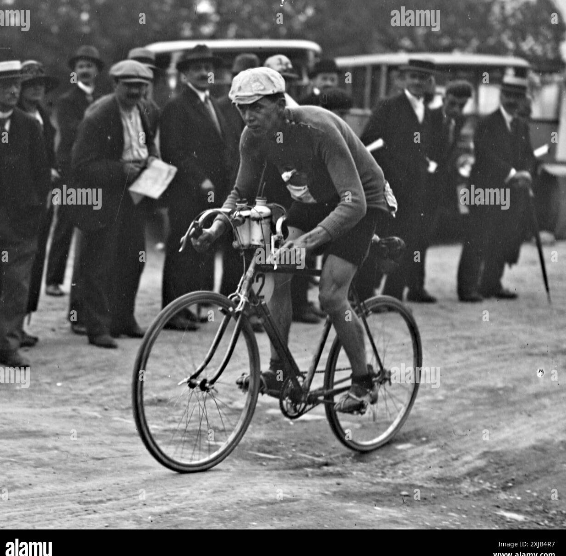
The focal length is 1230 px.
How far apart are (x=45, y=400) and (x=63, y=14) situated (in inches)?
817

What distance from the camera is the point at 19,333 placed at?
8.21 meters

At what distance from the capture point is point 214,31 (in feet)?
89.8

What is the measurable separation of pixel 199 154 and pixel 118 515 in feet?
17.1

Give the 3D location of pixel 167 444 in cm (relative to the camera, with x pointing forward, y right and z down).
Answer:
(558, -52, 75)

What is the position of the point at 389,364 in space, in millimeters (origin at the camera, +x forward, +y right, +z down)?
(6603, 572, 460)

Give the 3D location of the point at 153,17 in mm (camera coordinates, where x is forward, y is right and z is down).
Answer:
(27698, -2904, -5859)

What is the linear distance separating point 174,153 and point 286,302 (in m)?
3.79

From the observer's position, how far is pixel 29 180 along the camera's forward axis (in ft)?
26.8

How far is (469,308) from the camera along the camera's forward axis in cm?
1129

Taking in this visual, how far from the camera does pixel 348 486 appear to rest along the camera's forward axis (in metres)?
5.62

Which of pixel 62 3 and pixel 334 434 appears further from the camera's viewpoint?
pixel 62 3

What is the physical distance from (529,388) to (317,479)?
258 cm

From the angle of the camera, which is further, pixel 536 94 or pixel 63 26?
pixel 63 26

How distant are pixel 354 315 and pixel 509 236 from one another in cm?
674

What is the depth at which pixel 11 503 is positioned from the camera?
4966 mm

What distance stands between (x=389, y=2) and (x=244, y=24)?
875 centimetres

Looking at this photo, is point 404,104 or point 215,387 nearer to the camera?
point 215,387

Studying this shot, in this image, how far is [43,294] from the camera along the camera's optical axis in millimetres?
11276

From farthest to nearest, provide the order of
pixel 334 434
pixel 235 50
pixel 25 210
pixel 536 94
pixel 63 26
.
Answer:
1. pixel 63 26
2. pixel 536 94
3. pixel 235 50
4. pixel 25 210
5. pixel 334 434

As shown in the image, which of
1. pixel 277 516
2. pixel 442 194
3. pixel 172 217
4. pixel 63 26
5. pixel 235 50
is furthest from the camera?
pixel 63 26

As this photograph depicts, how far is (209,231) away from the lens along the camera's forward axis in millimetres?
5499

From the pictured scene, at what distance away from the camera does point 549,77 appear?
19698 millimetres
